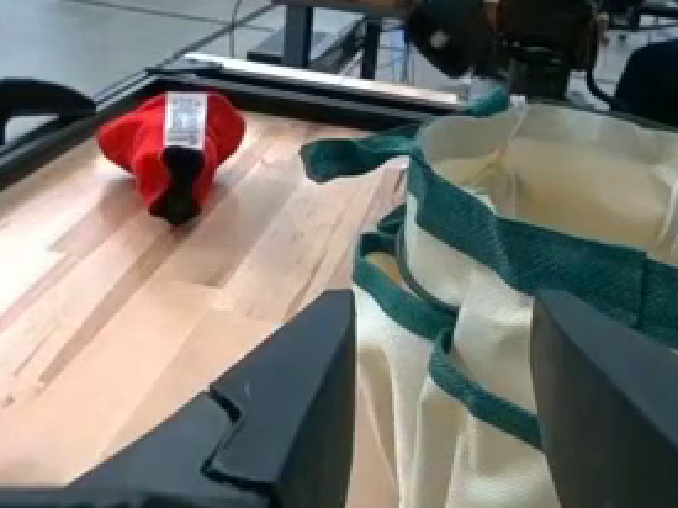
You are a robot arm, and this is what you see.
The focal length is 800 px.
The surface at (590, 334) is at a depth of 88 millimeters.
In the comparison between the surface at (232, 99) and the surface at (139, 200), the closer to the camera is the surface at (139, 200).
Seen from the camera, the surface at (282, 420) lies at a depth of 70 millimeters.
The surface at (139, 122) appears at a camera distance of 575 millimeters.
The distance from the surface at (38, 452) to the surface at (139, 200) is 261 millimeters.
